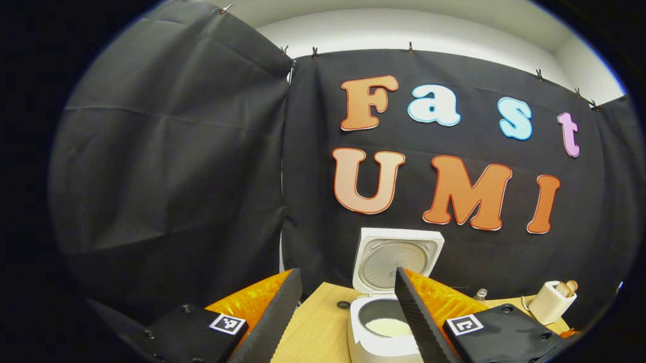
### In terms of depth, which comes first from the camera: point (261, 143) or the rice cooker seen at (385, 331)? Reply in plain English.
Of the rice cooker seen at (385, 331) and point (261, 143), the one nearer the lens is the rice cooker seen at (385, 331).

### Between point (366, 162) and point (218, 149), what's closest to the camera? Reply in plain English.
Measured from the camera, the closer of point (366, 162) and point (218, 149) is point (218, 149).

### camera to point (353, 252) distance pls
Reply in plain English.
The depth of point (353, 252) is 89.8 cm.

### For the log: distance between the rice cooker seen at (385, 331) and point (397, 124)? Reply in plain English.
The vector from the rice cooker seen at (385, 331) to point (397, 124) has a length of 88.6 cm.

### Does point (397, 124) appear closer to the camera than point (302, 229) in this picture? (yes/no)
Yes

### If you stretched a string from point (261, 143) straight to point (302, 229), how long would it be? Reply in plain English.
The 3D distance between point (261, 143) and point (302, 229) comes to 54.1 cm.

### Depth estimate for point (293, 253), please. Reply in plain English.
In camera coordinates, point (293, 253) has a depth of 104.3 cm.

